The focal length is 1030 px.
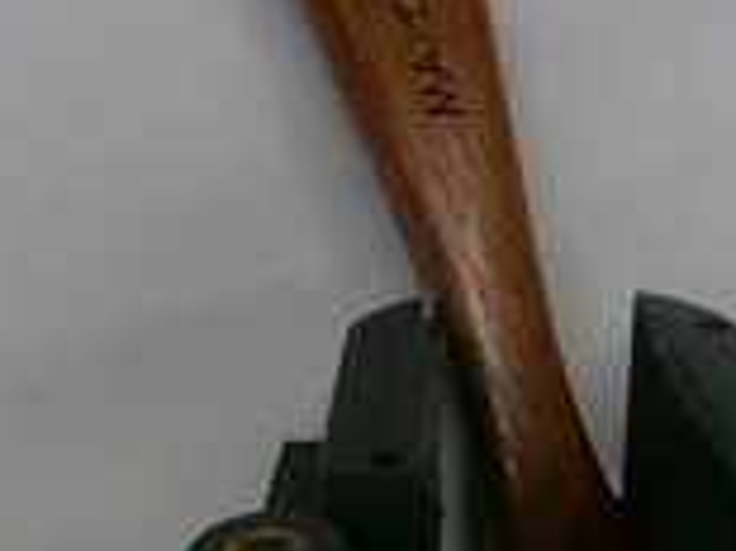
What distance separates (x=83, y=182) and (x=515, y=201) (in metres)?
0.051

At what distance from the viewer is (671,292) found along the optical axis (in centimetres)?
12.0

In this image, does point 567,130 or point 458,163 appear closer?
point 458,163

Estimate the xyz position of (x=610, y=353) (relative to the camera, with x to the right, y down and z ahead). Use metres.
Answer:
(0.028, 0.009, 0.118)

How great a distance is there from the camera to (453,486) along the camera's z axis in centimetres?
9.6

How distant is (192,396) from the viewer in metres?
0.115

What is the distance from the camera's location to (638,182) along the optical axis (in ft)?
0.404

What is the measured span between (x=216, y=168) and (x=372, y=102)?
0.090 ft

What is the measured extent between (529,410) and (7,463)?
58 millimetres

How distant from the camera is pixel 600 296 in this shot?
0.119m

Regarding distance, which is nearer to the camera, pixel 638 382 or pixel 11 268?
pixel 638 382

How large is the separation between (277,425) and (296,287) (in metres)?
0.016

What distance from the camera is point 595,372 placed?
117 millimetres

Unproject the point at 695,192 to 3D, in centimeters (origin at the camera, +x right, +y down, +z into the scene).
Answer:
(4.0, -1.0, 12.3)

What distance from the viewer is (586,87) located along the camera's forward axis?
126 mm

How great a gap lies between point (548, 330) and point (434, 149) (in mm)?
20

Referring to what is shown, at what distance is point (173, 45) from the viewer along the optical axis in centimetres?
12.4

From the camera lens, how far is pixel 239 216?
120mm

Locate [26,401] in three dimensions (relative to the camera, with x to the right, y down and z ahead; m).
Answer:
(-0.037, 0.014, 0.114)

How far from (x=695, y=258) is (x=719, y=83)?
23 mm

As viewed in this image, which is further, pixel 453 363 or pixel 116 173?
pixel 116 173
